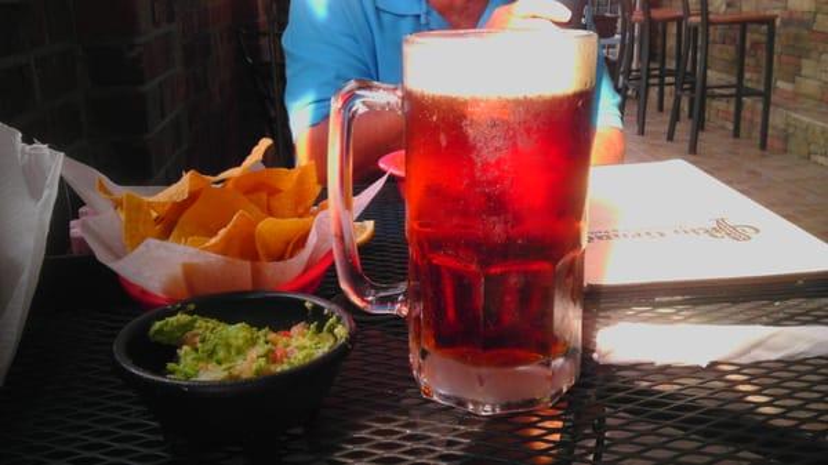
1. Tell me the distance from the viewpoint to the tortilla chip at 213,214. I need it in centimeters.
Approximately 73.9 centimeters
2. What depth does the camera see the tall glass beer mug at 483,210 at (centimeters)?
Approximately 60.8 centimeters
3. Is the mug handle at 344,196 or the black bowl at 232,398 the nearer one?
The black bowl
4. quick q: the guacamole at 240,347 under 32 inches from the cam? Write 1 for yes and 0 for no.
1
